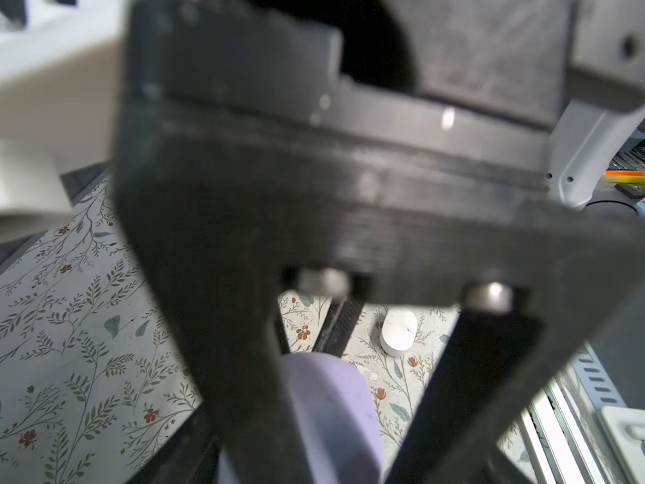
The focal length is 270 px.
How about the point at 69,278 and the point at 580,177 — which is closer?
the point at 580,177

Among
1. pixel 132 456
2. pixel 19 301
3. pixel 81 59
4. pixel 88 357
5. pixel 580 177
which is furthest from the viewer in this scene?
pixel 19 301

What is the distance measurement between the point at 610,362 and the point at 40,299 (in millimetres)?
771

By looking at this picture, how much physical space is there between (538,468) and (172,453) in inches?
14.76

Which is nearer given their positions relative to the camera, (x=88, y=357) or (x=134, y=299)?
(x=88, y=357)

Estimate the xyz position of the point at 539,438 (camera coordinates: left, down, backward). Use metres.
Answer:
(-0.236, 0.200, -0.292)

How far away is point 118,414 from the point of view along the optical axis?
0.968 feet

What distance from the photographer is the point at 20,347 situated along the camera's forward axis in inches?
13.36

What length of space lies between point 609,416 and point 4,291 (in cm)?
77.8

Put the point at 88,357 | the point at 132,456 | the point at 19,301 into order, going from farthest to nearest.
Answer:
the point at 19,301
the point at 88,357
the point at 132,456

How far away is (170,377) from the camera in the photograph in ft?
1.05

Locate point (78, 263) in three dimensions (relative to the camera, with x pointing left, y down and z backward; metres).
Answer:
(0.378, 0.032, -0.425)

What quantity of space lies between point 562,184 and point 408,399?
0.984ft

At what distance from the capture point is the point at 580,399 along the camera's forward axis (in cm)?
31.7

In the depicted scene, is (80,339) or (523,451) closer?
(523,451)

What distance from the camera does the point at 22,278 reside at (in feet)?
1.33

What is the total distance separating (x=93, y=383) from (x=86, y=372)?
0.02 meters

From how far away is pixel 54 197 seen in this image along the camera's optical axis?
0.07m

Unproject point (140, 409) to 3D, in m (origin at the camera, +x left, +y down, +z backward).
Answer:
(0.198, 0.171, -0.298)

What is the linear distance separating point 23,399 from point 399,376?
16.64 inches

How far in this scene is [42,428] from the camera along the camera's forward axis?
285 mm

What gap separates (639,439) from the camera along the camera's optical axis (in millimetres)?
274

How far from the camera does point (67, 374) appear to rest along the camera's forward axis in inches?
12.59
